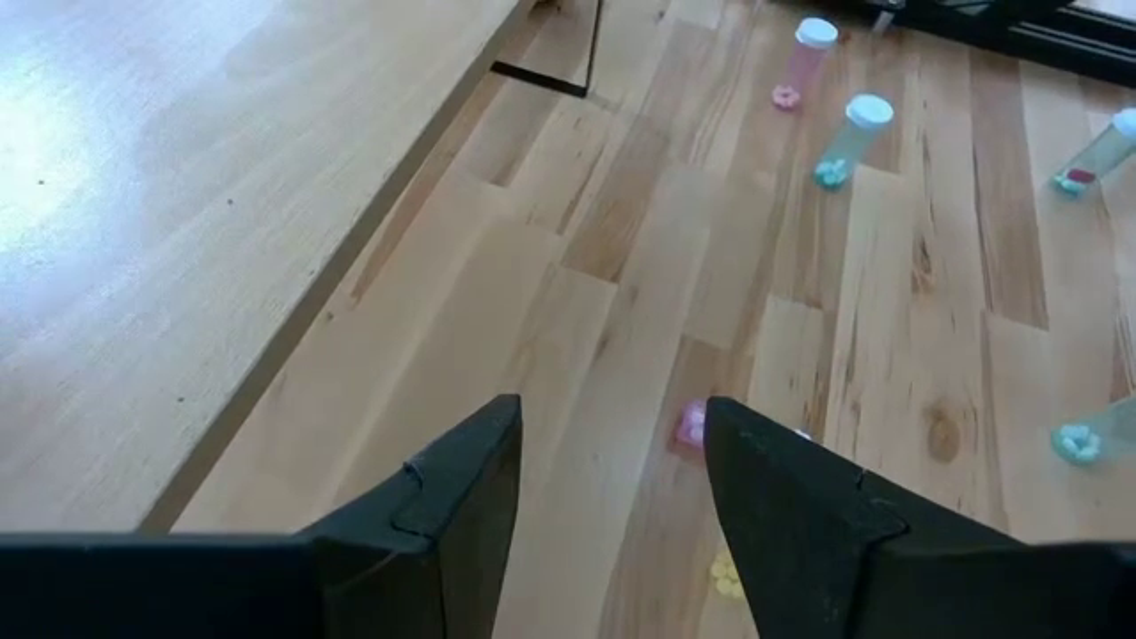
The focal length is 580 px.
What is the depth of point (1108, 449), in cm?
30.6
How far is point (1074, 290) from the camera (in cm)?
37.9
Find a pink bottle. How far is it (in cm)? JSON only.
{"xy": [813, 32], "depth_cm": 39.9}
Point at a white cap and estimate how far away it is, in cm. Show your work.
Location: (870, 112)
Edges: (845, 111), (891, 111)
Span in the image = 891 - 845 = 46 px
Actual span ~ 2.9 cm
Depth = focal length * actual span / span in the image = 580 * 2.9 / 46 = 36.6 cm
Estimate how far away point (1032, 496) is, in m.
0.303
